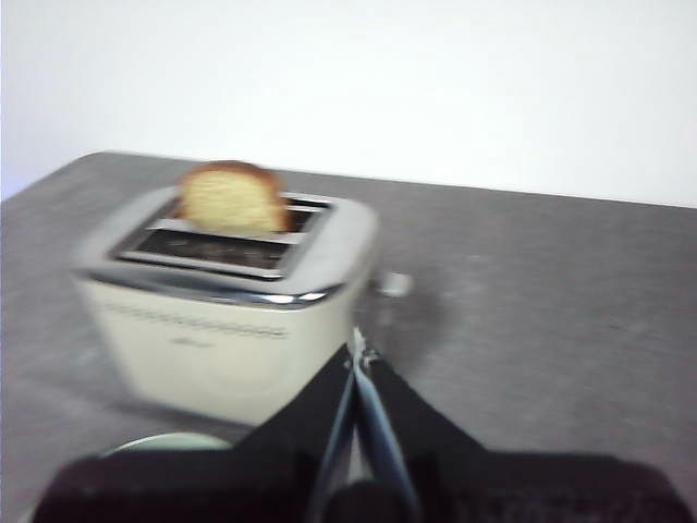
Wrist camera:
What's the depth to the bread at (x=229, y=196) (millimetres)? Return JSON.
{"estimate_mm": 424}
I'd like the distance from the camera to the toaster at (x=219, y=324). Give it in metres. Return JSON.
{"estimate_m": 0.378}
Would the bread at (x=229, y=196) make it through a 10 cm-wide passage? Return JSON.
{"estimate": true}
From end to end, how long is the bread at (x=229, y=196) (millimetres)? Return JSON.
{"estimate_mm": 89}
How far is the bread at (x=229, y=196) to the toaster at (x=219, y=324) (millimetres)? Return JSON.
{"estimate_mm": 114}
